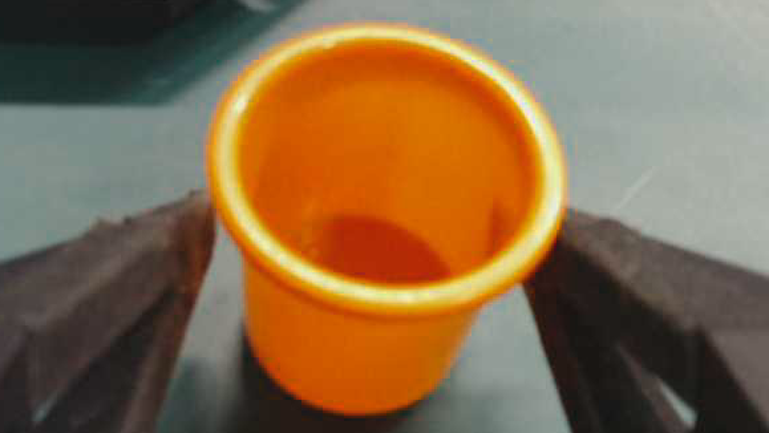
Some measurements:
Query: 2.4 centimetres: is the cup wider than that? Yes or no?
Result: yes
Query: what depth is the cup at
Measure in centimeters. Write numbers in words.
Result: eighteen centimetres
